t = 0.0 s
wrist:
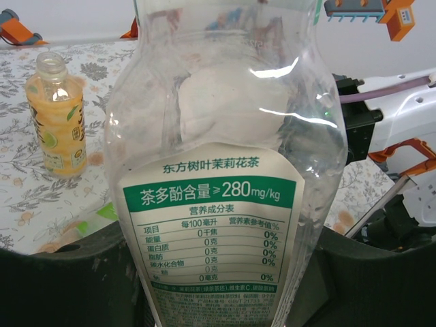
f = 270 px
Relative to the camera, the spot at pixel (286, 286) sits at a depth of 0.082 m.
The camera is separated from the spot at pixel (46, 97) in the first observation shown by 0.308 m.
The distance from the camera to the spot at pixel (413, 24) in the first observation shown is 0.646 m.
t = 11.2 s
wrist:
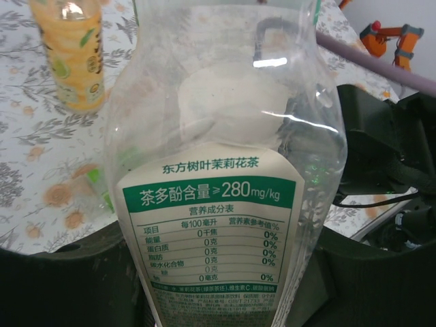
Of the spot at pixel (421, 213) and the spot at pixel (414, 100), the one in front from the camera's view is the spot at pixel (414, 100).
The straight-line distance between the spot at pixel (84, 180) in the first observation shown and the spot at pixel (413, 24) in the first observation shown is 0.821 m.
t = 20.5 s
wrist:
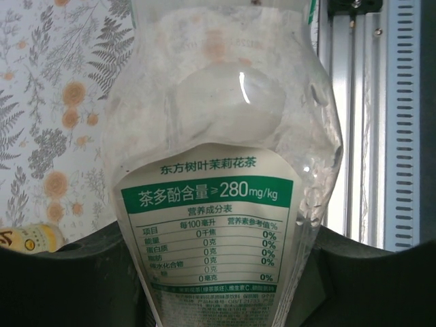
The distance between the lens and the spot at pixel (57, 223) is 0.405 m.
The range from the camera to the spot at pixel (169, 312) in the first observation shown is 0.085 m.
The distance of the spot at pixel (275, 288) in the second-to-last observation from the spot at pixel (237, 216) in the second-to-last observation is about 0.030 m.
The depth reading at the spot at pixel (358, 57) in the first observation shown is 0.762 m.
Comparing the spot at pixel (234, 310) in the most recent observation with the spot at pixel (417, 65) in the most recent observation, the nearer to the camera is the spot at pixel (234, 310) in the most recent observation.
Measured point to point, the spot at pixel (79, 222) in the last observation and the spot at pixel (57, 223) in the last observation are 0.037 m apart.
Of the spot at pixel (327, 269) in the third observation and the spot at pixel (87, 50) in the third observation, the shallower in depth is the spot at pixel (327, 269) in the third observation.
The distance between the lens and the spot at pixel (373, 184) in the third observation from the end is 0.696 m.
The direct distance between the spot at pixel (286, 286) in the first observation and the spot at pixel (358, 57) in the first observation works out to 0.858 m.
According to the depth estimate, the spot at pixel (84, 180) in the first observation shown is 0.448 m from the camera.
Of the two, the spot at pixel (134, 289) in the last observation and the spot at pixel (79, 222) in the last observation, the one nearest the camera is the spot at pixel (134, 289) in the last observation.
